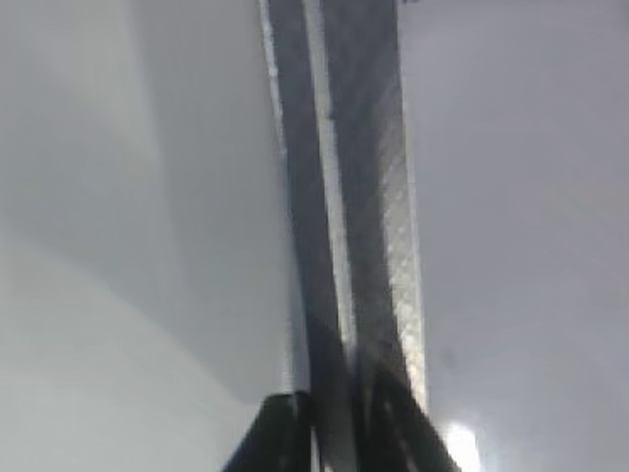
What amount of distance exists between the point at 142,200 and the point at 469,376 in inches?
2.56

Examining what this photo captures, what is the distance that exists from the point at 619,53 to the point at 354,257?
0.168 feet

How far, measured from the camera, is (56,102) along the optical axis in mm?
133

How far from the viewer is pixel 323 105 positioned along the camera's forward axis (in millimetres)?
113

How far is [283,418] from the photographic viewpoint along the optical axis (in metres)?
0.106

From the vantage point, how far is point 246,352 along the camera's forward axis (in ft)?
0.499

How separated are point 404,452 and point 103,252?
0.069 m

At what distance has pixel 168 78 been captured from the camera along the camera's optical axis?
13.1 centimetres

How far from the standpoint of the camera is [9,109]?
0.436ft

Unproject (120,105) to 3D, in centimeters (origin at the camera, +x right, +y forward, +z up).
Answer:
(-3.1, 13.3, 2.1)

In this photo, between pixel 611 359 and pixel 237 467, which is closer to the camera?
pixel 237 467

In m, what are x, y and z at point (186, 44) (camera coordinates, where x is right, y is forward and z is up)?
(-0.020, 0.128, 0.029)

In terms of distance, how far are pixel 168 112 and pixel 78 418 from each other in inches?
2.44

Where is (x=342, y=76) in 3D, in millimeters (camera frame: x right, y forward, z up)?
(4, 113, 22)

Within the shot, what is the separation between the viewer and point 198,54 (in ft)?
0.418

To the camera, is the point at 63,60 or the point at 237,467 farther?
the point at 63,60

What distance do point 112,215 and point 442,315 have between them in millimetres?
59

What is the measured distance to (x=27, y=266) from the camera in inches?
5.65

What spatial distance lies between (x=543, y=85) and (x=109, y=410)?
0.316ft

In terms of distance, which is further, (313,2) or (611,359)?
(611,359)

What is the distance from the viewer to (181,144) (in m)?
0.135
